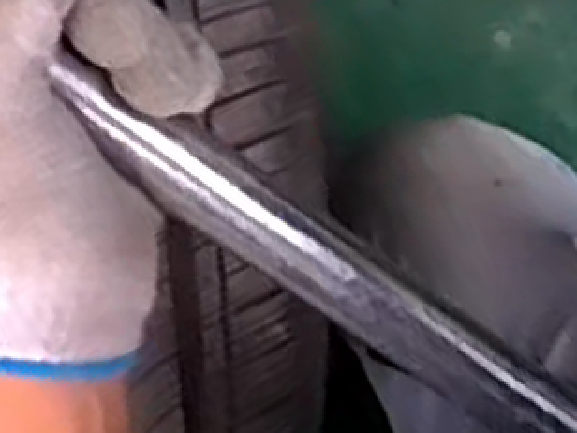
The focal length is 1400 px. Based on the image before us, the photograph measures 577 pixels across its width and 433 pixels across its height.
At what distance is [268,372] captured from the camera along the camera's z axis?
0.525 metres

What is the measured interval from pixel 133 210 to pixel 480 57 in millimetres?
732

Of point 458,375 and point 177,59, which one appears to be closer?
point 177,59

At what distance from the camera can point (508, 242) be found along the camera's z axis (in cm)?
72.0

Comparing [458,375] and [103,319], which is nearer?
[103,319]

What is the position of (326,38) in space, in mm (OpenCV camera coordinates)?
(31, -145, 1134)

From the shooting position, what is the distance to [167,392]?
51.3 centimetres

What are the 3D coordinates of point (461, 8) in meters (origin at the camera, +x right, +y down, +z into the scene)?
(0.137, -0.164, 1.100)

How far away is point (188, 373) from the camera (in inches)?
20.05

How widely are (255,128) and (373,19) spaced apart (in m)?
0.675

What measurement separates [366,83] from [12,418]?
777mm

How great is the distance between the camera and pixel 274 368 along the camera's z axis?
52.5 cm

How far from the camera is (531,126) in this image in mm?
1076

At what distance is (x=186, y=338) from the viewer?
1.633 feet

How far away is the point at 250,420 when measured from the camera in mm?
543

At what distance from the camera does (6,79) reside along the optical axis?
35.5cm

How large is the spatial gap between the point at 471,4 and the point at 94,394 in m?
0.763

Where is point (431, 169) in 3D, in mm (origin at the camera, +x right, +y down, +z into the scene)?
(80, -26, 784)

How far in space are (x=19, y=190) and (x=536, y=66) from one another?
0.769 metres

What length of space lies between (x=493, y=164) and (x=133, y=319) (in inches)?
16.53
